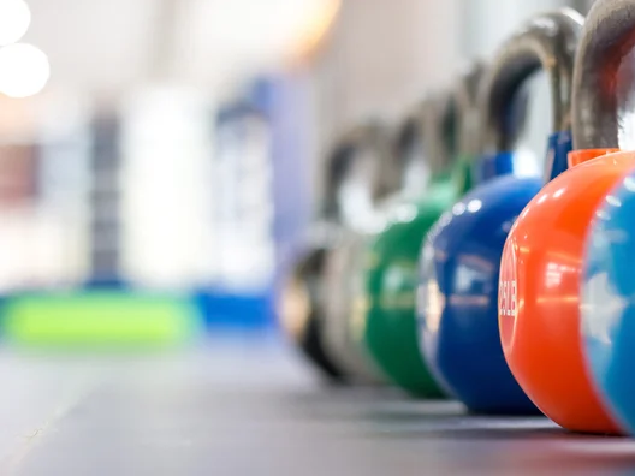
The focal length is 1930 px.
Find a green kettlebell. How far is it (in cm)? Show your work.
Location: (411, 233)
Endpoints: (387, 378), (474, 67)
Apparent size = √((474 − 387)² + (378 − 67)²) = 323 px
Real size ≈ 23.3 cm
Depth = focal length × real size / apparent size = 1930 × 23.3 / 323 = 139.2 cm
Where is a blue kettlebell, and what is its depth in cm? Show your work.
Location: (490, 222)
Endpoints: (450, 392), (547, 13)
Apparent size = √((547 − 450)² + (392 − 13)²) = 391 px
Real size ≈ 23.7 cm
Depth = focal length × real size / apparent size = 1930 × 23.7 / 391 = 117.0 cm
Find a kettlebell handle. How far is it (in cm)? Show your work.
Location: (520, 67)
Endpoints: (482, 153), (570, 10)
Apparent size = √((570 − 482)² + (153 − 10)²) = 168 px
Real size ≈ 10.4 cm
Depth = focal length × real size / apparent size = 1930 × 10.4 / 168 = 119.5 cm
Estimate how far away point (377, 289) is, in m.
1.402
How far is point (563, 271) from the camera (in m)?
0.999
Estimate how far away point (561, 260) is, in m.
0.999
